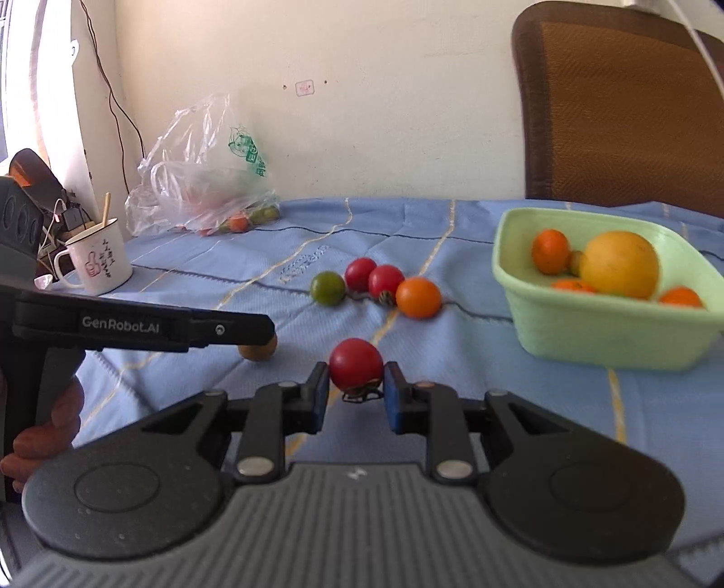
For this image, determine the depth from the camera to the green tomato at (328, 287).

Approximately 0.257 metres.

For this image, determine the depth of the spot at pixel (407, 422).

Approximately 0.097 metres.

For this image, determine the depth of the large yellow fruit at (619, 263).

Approximately 0.162 metres.

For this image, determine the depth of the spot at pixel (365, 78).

Approximately 0.413 metres.

